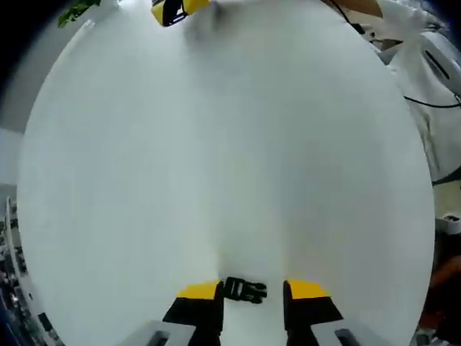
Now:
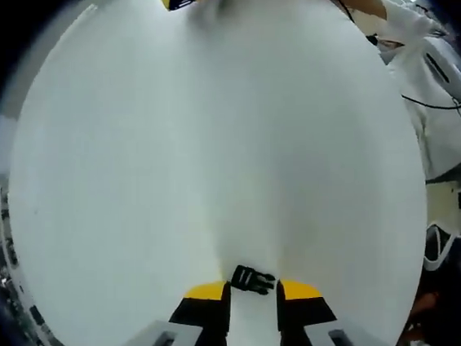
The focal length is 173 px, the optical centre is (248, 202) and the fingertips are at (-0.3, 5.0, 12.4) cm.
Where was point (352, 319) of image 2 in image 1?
[360, 318]
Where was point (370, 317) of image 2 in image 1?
[379, 313]
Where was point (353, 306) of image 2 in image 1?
[362, 304]
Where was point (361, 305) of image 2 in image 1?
[369, 302]
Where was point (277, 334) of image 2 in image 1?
[284, 334]
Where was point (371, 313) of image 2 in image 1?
[380, 310]
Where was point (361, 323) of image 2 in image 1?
[370, 320]
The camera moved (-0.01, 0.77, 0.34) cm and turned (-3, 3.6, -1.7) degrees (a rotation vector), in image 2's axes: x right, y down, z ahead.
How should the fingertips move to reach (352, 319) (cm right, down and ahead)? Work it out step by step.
In image 1: (360, 318)
Lens distortion: too large to triangulate
Depth by eye ~ 13.3 cm
Right of the camera ~ 11.6 cm
Down from the camera ~ 13.0 cm
From the fingertips = (right, down, depth) - fingertips = (11.6, 13.0, 13.3) - (-0.3, 5.0, 12.4) = (11.9, 8.0, 0.9) cm
Between the fingers? no
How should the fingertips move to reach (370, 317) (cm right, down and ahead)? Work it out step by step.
In image 1: (379, 313)
Lens distortion: too large to triangulate
Depth by eye ~ 13.4 cm
Right of the camera ~ 14.8 cm
Down from the camera ~ 13.8 cm
From the fingertips = (right, down, depth) - fingertips = (14.8, 13.8, 13.4) - (-0.3, 5.0, 12.4) = (15.1, 8.8, 1.0) cm
Between the fingers? no
